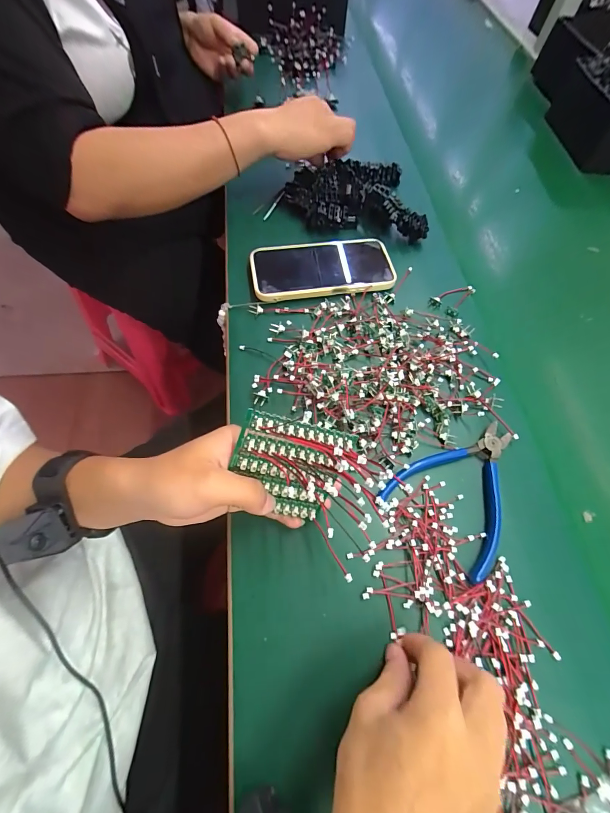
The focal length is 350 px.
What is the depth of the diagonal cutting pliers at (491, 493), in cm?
31.5
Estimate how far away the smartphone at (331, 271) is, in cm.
42.1
